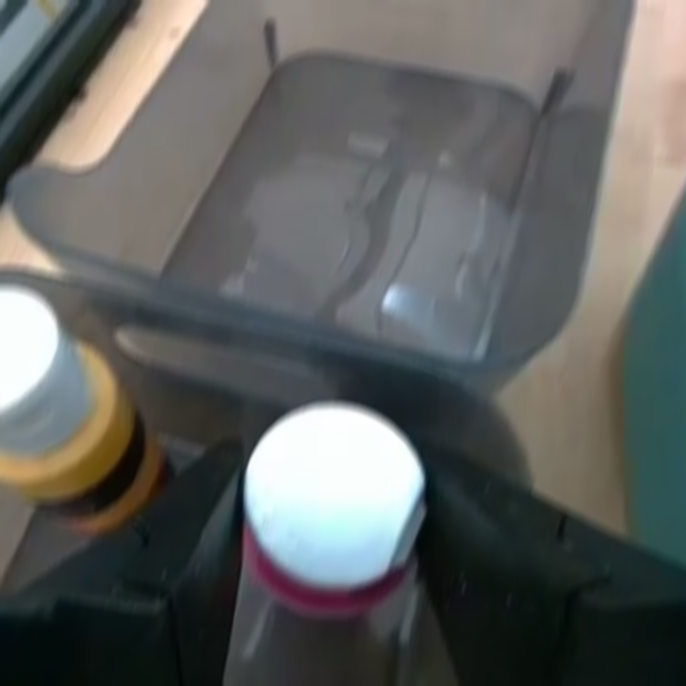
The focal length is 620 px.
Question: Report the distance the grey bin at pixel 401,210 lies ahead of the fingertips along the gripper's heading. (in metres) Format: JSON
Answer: {"value_m": 0.149}

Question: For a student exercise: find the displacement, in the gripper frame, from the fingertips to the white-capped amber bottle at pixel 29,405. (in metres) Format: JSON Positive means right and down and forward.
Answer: {"right_m": -0.051, "down_m": -0.009, "forward_m": 0.003}

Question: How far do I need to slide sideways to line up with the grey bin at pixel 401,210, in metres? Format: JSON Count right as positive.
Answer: {"right_m": 0.043}

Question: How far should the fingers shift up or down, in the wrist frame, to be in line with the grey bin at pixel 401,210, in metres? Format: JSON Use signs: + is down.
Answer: {"down_m": -0.024}

